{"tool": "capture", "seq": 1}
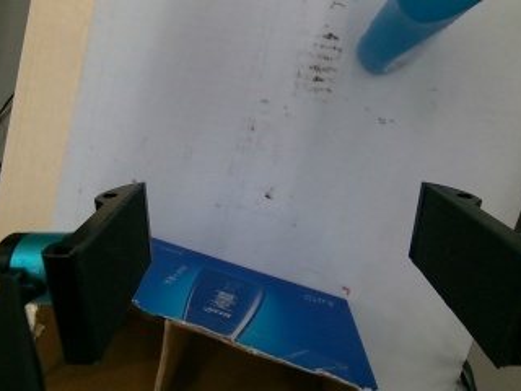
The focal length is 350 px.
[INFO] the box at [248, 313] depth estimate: 0.29 m
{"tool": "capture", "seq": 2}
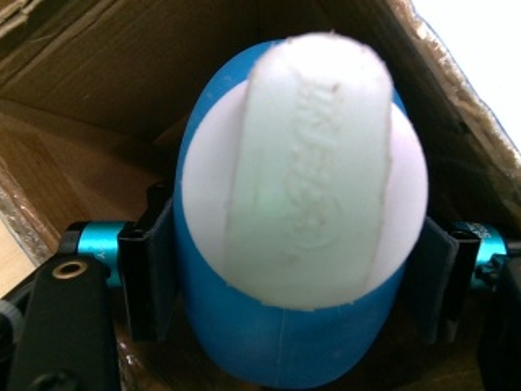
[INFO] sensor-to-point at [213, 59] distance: 0.17 m
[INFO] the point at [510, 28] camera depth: 0.23 m
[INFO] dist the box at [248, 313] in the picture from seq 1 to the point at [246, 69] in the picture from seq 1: 0.25 m
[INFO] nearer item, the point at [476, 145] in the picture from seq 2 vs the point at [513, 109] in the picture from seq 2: The point at [476, 145] in the picture from seq 2
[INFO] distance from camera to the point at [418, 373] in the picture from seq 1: 0.40 m
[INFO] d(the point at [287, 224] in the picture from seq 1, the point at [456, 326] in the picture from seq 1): 0.22 m
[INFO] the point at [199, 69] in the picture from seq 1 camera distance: 0.39 m
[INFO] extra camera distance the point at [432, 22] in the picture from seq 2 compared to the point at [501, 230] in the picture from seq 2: 0.16 m
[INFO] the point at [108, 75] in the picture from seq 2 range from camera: 0.12 m
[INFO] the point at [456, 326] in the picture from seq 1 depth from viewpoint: 0.39 m
